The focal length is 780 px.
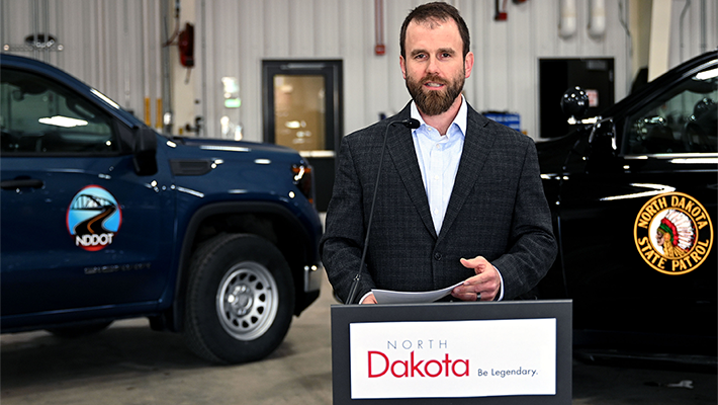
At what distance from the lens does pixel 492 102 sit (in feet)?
42.2

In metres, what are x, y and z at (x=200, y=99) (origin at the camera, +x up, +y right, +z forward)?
(1.60, -2.47, 12.16)

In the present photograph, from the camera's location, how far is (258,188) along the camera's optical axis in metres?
4.70

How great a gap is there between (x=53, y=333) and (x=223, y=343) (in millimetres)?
1802

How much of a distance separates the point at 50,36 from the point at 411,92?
11618mm

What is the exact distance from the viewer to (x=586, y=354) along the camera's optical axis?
143 inches

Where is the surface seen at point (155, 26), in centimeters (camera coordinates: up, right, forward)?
(276, -321, 1229)

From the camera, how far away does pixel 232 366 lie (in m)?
4.69

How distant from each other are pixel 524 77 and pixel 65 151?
9964 millimetres

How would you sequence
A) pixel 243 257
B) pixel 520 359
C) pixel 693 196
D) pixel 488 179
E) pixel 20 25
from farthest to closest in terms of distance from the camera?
pixel 20 25 > pixel 243 257 > pixel 693 196 > pixel 488 179 > pixel 520 359

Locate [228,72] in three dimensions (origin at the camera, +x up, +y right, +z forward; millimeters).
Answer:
(2048, -2064, 12289)

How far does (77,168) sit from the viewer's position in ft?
13.0

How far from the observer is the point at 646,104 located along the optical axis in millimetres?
3752

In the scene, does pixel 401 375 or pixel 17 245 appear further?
pixel 17 245

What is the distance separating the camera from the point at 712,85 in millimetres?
3645

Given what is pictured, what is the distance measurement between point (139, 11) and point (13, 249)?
30.7ft

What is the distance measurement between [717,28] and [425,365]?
13337mm

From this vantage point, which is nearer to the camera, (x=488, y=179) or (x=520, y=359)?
(x=520, y=359)

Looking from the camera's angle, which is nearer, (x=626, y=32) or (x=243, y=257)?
(x=243, y=257)

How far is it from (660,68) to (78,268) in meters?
11.0

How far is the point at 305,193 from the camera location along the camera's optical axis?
16.5 feet

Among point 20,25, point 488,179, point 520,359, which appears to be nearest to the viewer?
point 520,359

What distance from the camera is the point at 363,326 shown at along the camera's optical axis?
1.53 metres
